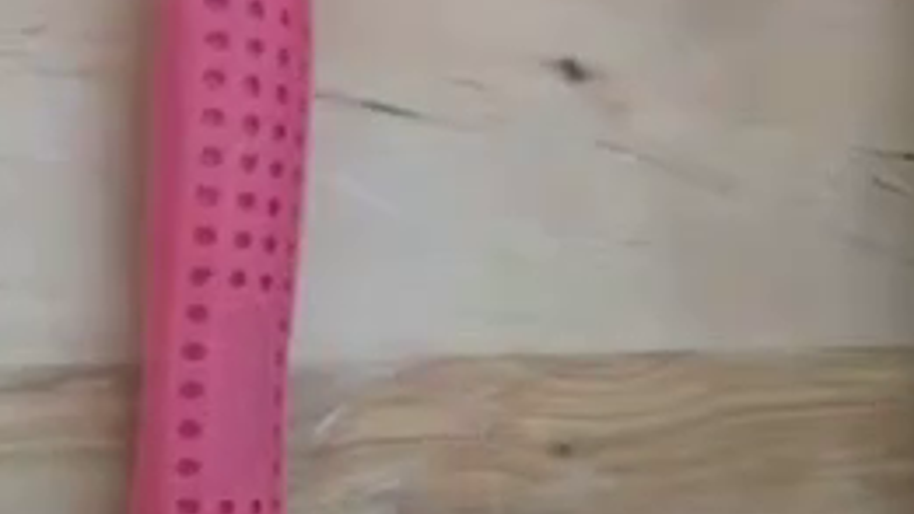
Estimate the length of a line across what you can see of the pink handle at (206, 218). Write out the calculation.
True size ≈ 2.1 cm
Edge pixels: (140, 215), (298, 223)
Apparent size = √((298 − 140)² + (223 − 215)²) = 158 px
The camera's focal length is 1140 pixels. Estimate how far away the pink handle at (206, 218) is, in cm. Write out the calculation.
Distance = focal length × true size / apparent size = 1140 × 2.1 / 158 = 15.2 cm
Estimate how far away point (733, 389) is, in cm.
22.3
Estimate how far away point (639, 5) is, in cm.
20.2
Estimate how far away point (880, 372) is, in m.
0.25
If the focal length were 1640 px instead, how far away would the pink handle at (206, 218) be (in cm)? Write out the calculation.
Distance = focal length × true size / apparent size = 1640 × 2.1 / 158 = 21.8 cm
